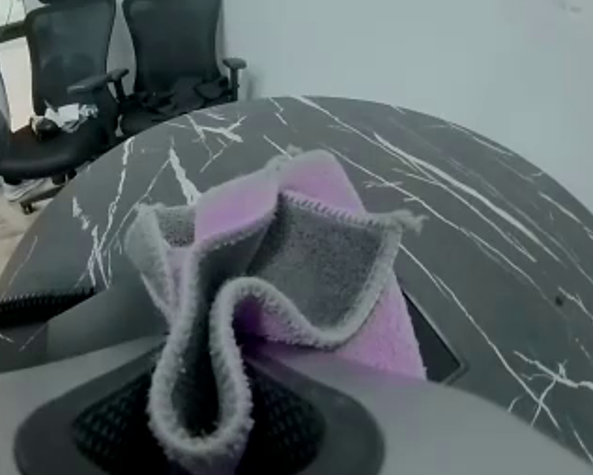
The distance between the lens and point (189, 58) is 115.9 cm.
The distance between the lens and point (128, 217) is 25.0 cm.
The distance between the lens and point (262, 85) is 117.0 cm.
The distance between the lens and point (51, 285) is 17.7 cm.
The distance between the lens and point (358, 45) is 72.4 cm.
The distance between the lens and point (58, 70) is 82.4 cm.
